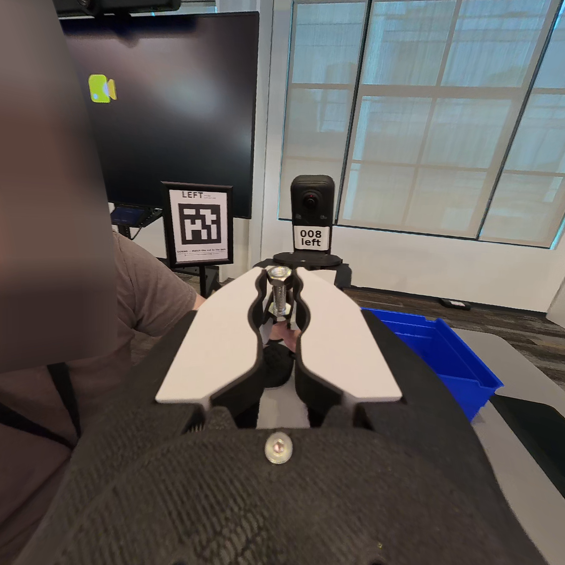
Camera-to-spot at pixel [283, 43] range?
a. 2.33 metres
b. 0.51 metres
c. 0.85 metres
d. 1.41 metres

a

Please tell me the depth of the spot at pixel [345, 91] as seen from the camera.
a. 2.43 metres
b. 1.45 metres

a

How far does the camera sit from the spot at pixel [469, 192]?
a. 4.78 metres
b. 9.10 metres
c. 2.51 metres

c

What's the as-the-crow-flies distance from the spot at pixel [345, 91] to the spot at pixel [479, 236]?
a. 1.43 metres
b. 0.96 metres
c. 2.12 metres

c

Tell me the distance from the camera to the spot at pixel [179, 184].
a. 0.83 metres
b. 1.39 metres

a

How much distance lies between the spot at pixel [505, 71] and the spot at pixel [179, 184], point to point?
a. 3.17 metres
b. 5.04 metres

a

